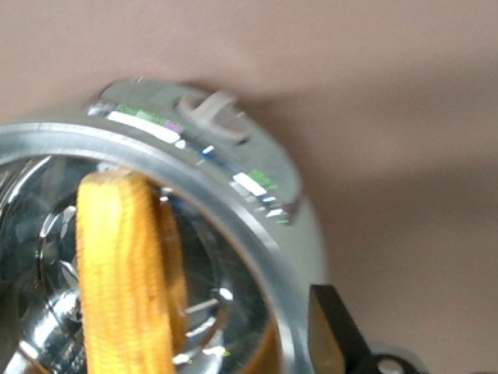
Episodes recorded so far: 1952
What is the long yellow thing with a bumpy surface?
An ear of corn

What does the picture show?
A yellow corn cob sits in a shiny round metal container on a plain brownish-pink surface.

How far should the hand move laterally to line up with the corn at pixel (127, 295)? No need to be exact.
left 3 centimetres

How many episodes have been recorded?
1952 episodes

